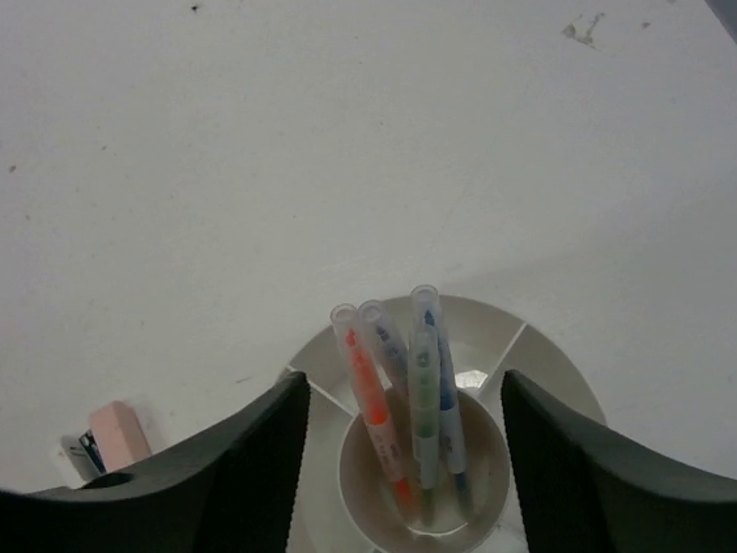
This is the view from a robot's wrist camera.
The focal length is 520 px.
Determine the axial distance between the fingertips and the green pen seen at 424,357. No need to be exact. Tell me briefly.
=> About 9 mm.
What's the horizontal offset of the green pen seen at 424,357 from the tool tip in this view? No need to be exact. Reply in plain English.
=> Roughly 6 mm to the right for the green pen seen at 424,357.
